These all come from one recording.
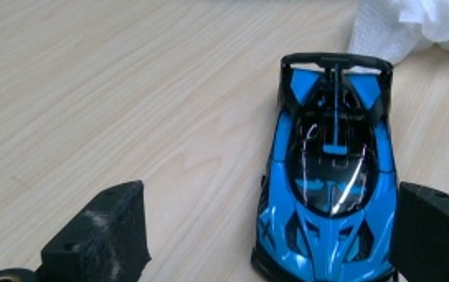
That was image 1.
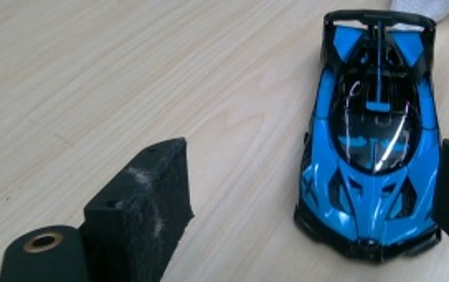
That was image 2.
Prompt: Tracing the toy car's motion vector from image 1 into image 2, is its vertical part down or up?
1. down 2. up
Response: 2

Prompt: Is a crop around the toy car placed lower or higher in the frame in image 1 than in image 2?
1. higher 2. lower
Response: 2

